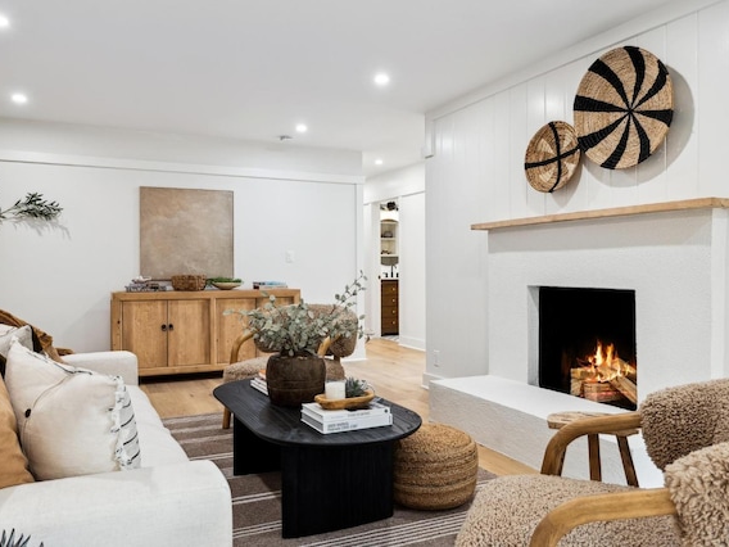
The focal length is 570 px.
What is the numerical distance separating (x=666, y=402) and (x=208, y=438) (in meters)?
2.76

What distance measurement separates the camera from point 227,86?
4273 millimetres

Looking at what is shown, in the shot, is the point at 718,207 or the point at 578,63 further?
the point at 578,63

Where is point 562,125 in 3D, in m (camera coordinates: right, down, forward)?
(1.25, -0.93, 3.58)

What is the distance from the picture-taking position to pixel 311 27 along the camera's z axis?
3.24m

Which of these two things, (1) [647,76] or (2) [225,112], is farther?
(2) [225,112]

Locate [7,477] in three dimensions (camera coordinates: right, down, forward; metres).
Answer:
(-0.78, 0.44, 1.23)

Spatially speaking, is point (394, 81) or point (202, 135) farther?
point (202, 135)

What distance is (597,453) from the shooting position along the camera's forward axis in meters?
1.75

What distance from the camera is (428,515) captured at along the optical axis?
236 centimetres

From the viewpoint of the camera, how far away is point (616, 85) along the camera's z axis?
10.4ft

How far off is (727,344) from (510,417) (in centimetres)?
111

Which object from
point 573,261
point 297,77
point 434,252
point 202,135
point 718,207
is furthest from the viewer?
point 202,135

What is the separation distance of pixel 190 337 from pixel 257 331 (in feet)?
9.98

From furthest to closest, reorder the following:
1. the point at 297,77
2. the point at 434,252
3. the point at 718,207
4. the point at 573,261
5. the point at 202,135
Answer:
the point at 202,135 > the point at 434,252 > the point at 297,77 > the point at 573,261 > the point at 718,207

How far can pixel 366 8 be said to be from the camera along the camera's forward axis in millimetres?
2996

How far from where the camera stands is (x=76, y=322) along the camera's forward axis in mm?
5327

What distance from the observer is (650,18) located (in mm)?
3064

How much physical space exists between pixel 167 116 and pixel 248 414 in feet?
11.6

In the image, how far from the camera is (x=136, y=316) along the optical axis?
513 centimetres

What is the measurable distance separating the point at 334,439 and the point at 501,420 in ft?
4.72

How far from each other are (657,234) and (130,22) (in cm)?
304

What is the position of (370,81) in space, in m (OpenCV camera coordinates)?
(0.04, -1.41, 4.17)
